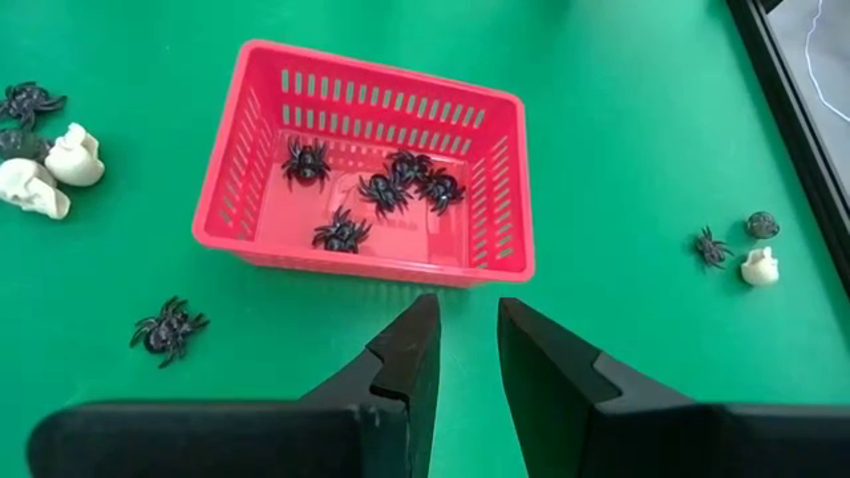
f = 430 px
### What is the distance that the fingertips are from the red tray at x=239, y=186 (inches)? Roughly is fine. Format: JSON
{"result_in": 6}

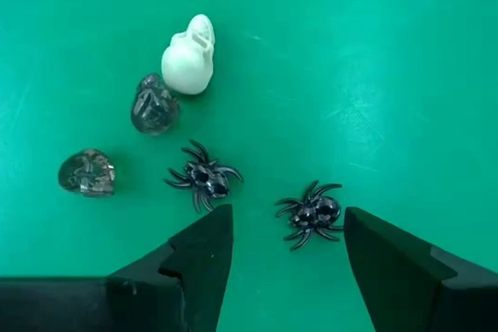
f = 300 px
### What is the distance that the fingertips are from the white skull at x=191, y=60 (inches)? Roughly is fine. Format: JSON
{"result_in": 3}

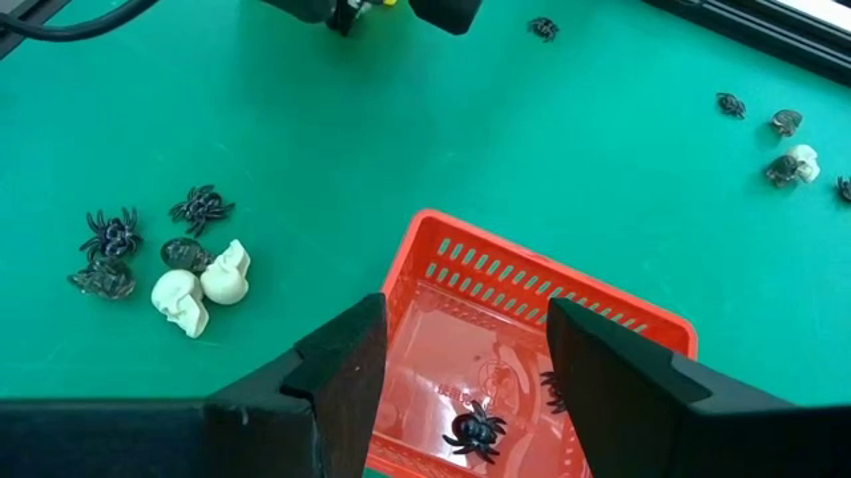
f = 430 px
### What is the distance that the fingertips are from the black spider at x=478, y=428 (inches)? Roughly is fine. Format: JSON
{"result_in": 5}

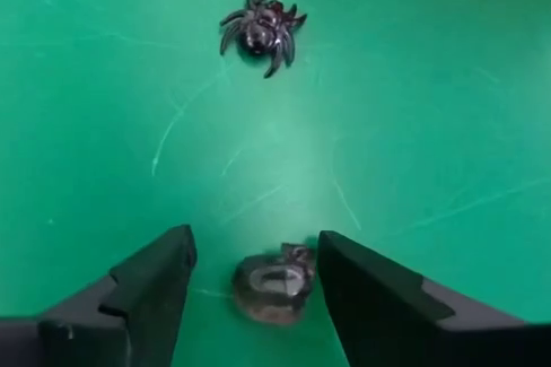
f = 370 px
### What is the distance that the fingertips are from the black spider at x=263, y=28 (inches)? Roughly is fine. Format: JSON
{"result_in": 3}

